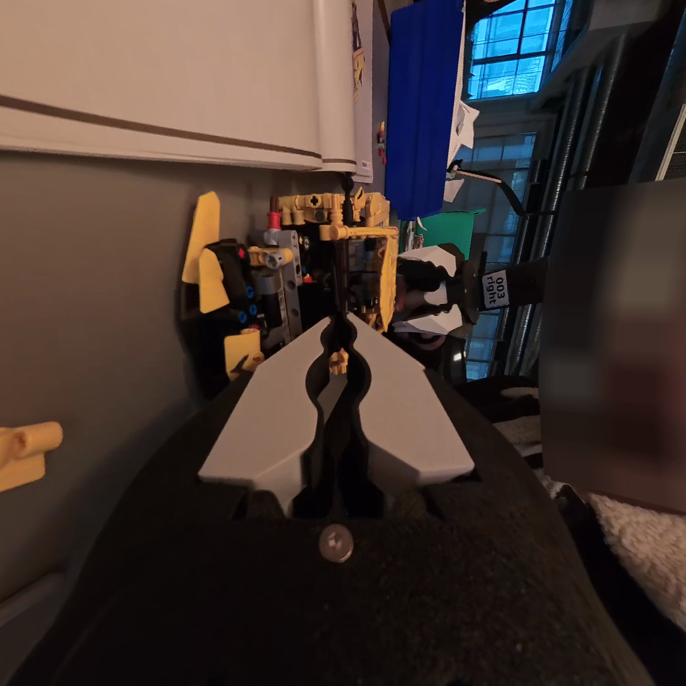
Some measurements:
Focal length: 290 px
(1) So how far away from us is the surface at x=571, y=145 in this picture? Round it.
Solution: Roughly 481cm
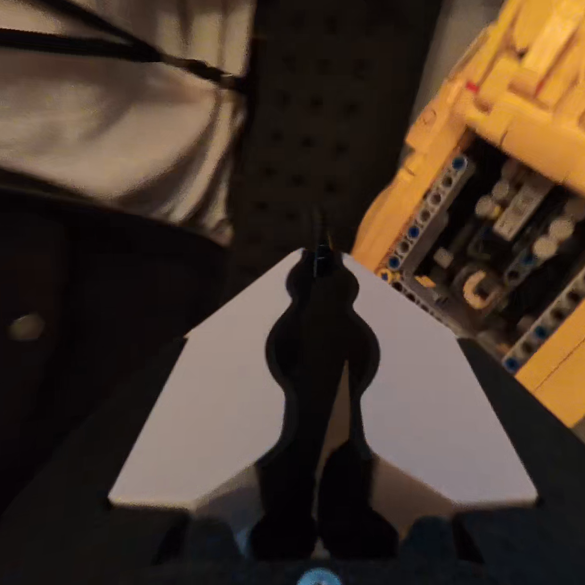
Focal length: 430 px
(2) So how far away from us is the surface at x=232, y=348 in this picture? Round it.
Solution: Roughly 9cm
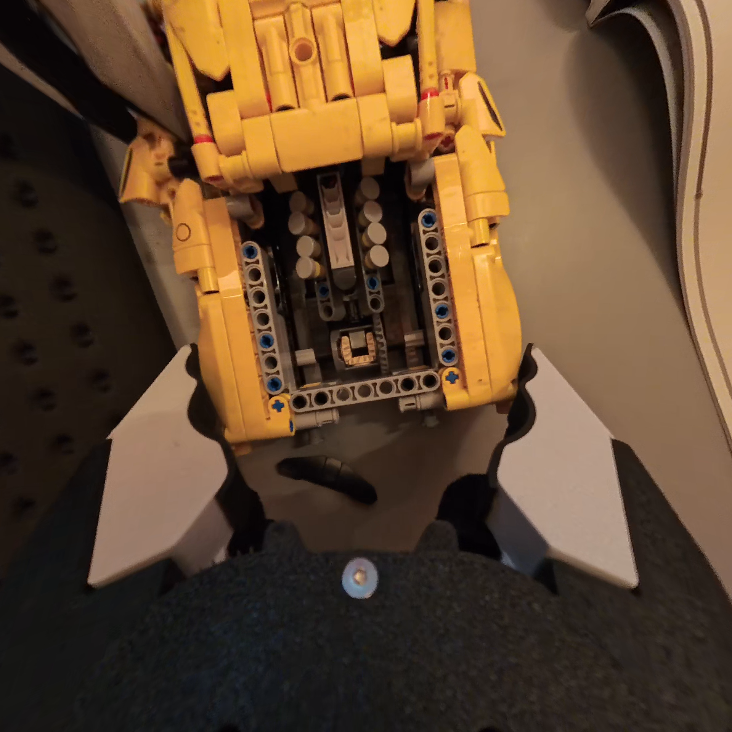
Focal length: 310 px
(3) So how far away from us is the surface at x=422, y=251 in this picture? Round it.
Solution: Roughly 11cm
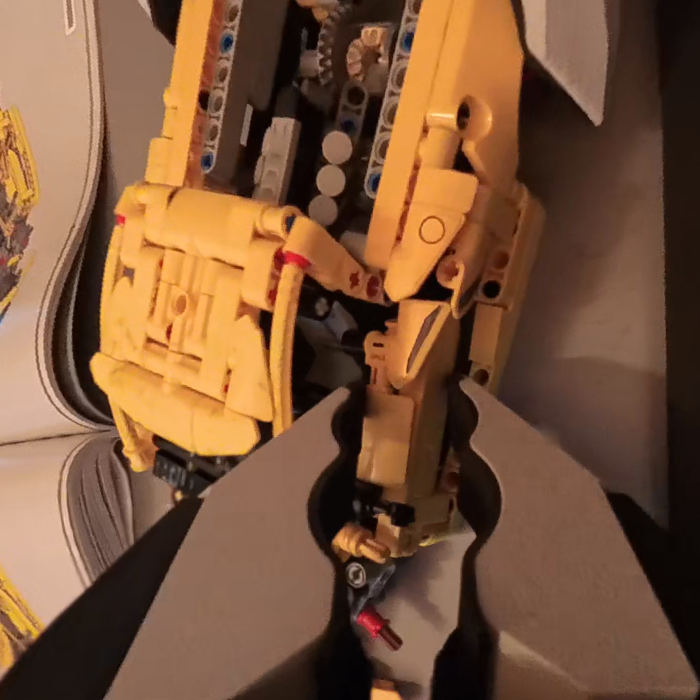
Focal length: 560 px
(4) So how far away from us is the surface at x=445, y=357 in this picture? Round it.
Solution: Roughly 14cm
